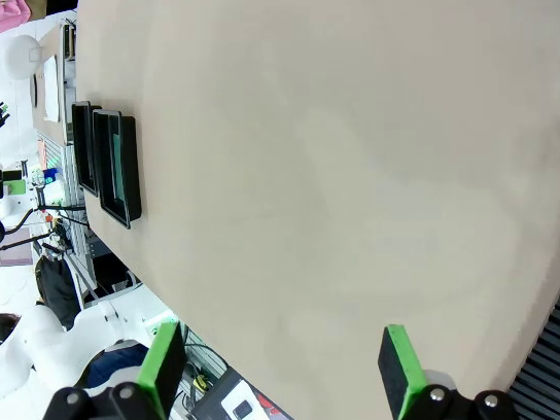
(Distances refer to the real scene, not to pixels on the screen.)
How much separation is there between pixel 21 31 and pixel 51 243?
5.985ft

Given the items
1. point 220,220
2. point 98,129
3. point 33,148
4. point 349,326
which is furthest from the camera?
point 33,148

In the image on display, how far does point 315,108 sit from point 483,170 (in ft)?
0.450

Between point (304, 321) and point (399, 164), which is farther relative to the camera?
point (304, 321)

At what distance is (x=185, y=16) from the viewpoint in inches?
14.93

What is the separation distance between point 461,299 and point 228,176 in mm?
256

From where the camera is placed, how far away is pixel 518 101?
0.173 m

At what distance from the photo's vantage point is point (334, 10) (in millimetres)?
246

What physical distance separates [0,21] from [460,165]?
2759 millimetres

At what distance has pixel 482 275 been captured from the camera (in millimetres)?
211

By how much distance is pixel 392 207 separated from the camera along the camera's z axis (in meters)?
0.251

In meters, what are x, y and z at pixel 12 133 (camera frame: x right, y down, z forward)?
(-2.094, -0.636, 2.327)

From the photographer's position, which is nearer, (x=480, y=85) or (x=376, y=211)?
(x=480, y=85)

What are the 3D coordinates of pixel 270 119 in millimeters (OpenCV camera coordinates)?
(-9, -80, 320)

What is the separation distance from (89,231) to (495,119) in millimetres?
1995

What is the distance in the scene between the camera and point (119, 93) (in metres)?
0.555

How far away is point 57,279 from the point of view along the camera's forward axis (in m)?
1.701

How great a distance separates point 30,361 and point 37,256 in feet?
7.701

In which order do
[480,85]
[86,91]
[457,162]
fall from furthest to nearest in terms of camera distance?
1. [86,91]
2. [457,162]
3. [480,85]

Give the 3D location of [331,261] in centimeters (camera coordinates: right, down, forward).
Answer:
(4.4, 4.3, 30.4)

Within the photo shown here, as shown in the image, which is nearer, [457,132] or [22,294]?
[457,132]

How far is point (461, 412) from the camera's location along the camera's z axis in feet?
0.279

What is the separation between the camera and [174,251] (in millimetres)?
519
